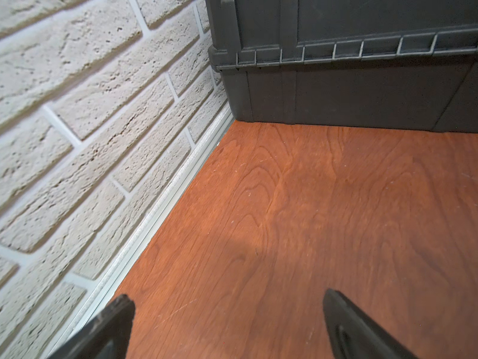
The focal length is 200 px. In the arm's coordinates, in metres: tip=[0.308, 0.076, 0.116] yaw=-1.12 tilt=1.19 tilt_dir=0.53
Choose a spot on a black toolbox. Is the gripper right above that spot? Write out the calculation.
Black toolbox: at (389, 64)
Going straight down, the gripper lands at: (258, 330)
Error right in the picture ≈ 0.173 m
Error up in the picture ≈ 0.208 m
Picture right, in the arm's axes = (cos(yaw), sin(yaw)) = (cos(-1.12), sin(-1.12)) = (0.436, -0.900)
Picture up, in the arm's axes = (-sin(yaw), cos(yaw)) = (0.900, 0.436)
Move = error right × picture right + error up × picture up = 0.173 × (0.436, -0.900) + 0.208 × (0.900, 0.436) = (0.263, -0.065) m
New position = tip + move = (0.308, 0.076) + (0.263, -0.065) = (0.571, 0.011) m
Length of the move = √(0.263² + (-0.065)²) = 0.271 m
Lined up (within 0.02 m)? 0.271 ≥ 0.02, so no
